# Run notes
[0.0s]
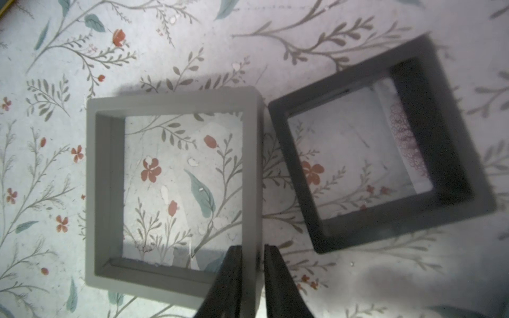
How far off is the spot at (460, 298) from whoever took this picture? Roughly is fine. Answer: Its depth is about 3 inches.
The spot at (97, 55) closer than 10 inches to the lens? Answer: Yes.
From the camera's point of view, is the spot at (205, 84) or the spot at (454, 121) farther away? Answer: My answer is the spot at (205, 84).
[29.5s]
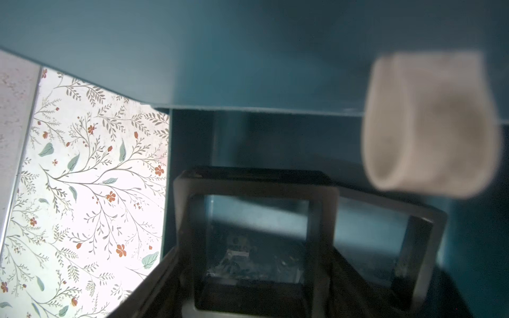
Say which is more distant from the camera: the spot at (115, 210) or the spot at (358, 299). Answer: The farther one is the spot at (115, 210).
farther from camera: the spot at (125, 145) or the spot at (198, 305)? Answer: The spot at (125, 145), I'd say.
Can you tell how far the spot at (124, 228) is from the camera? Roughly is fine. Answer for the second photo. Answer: Close to 10 inches.
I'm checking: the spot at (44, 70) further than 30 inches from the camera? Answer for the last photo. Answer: No.
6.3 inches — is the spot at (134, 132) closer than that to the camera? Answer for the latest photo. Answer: No.
